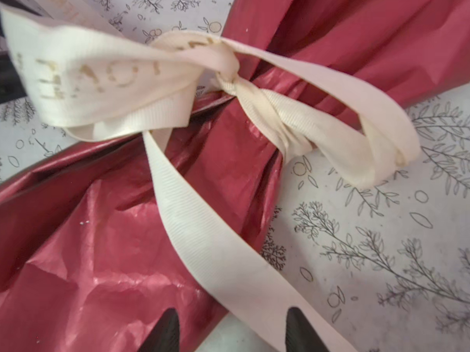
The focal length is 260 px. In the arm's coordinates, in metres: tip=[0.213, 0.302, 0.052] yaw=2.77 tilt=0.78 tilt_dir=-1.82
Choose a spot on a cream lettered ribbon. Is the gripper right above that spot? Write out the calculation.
Cream lettered ribbon: pixel (227, 75)
Going straight down, the gripper lands at: (232, 318)
Error right in the image ≈ 0.003 m
Error up in the image ≈ 0.083 m
Image right, in the arm's axes = (cos(yaw), sin(yaw)) = (cos(2.77), sin(2.77)) = (-0.932, 0.363)
Image up, in the arm's axes = (-sin(yaw), cos(yaw)) = (-0.363, -0.932)
Move = error right · image right + error up · image up = 0.003 · (-0.932, 0.363) + 0.083 · (-0.363, -0.932) = (-0.033, -0.076) m
Target = tip + move = (0.213, 0.302) + (-0.033, -0.076) = (0.180, 0.226) m
Distance to move = √((-0.033)² + (-0.076)²) = 0.083 m
Lined up (within 0.02 m)? 0.083 ≥ 0.02, so no
